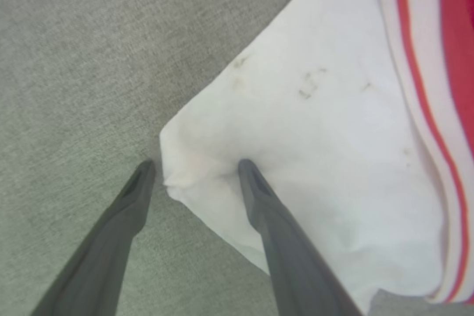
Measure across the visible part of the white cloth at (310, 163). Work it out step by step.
Physical size ≈ 10.7 cm
Opposite edges: (186, 205), (413, 129)
Size in the image = √((413 − 186)² + (205 − 129)²) = 239 px
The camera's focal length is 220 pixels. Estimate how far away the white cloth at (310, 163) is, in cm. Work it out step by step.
Depth = focal length × physical size ÷ size in the image = 220 × 10.7 ÷ 239 = 9.8 cm
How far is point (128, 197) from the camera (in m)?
0.081
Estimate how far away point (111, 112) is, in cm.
9.5
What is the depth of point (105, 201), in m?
0.102
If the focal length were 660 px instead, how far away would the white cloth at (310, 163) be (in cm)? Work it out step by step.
Depth = focal length × physical size ÷ size in the image = 660 × 10.7 ÷ 239 = 29.5 cm
